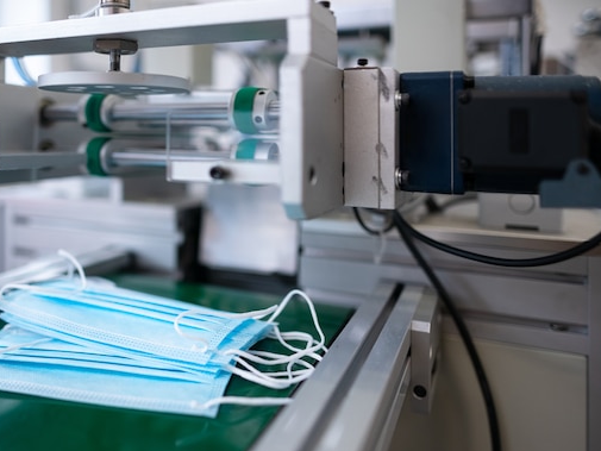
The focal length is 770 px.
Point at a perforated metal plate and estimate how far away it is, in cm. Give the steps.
Location: (113, 83)
Edges: (38, 81), (188, 85)
Size in the image = √((188 − 38)² + (85 − 81)²) = 150 px
Real size ≈ 8.9 cm
Distance = focal length × real size / size in the image = 770 × 8.9 / 150 = 45.7 cm
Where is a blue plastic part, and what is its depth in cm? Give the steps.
Location: (442, 123)
Edges: (401, 146), (594, 77)
Size in the image = √((594 − 401)² + (146 − 77)²) = 205 px
Real size ≈ 11.4 cm
Distance = focal length × real size / size in the image = 770 × 11.4 / 205 = 42.8 cm
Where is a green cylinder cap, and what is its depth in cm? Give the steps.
Location: (245, 110)
Edges: (244, 133), (245, 87)
Size in the image = √((245 − 244)² + (133 − 87)²) = 46 px
Real size ≈ 2.9 cm
Distance = focal length × real size / size in the image = 770 × 2.9 / 46 = 48.5 cm
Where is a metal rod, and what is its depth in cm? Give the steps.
Location: (161, 112)
Edges: (42, 112), (277, 114)
Size in the image = √((277 − 42)² + (114 − 112)²) = 235 px
Real size ≈ 16.8 cm
Distance = focal length × real size / size in the image = 770 × 16.8 / 235 = 55.0 cm
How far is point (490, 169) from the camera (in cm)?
40.4
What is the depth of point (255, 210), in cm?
69.1
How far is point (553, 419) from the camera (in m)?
0.55
